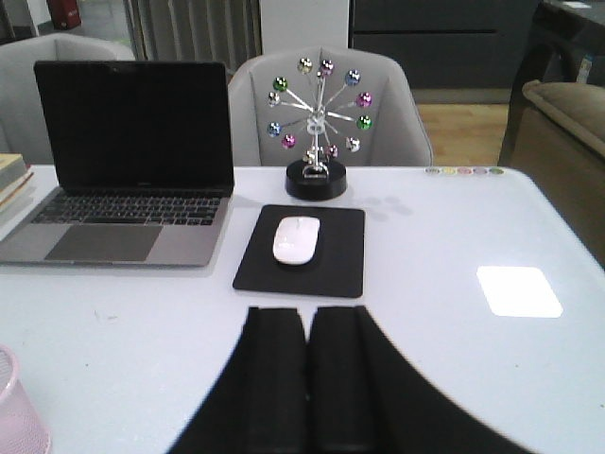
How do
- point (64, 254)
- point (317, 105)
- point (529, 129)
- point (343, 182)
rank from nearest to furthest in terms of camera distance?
point (64, 254) → point (317, 105) → point (343, 182) → point (529, 129)

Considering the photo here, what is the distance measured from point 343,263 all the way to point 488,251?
0.202 meters

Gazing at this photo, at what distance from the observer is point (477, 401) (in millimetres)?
446

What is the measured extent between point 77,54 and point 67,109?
0.439 m

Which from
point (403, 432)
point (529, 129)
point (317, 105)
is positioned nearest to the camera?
point (403, 432)

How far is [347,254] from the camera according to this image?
63.9 cm

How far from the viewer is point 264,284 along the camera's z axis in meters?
0.589

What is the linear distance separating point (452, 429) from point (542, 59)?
212.1 cm

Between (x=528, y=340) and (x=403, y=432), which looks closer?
(x=403, y=432)

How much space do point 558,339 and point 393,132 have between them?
20.59 inches

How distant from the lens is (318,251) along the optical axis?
2.119ft

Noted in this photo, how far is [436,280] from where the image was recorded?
594mm

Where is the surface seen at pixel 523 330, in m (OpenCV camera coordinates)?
(0.248, 0.127, 0.521)

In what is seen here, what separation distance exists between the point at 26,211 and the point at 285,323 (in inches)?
30.66

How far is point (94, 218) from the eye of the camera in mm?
710

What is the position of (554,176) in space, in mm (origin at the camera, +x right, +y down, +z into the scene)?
(746, -116, 1375)

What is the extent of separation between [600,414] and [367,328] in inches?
17.70

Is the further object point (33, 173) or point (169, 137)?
point (33, 173)

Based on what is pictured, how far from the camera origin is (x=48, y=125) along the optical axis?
762 mm

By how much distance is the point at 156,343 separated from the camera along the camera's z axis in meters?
0.513

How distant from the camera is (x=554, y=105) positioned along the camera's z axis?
142.9cm

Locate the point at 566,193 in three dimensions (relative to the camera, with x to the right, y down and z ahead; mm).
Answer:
(743, -63, 1307)

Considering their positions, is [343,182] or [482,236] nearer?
[482,236]
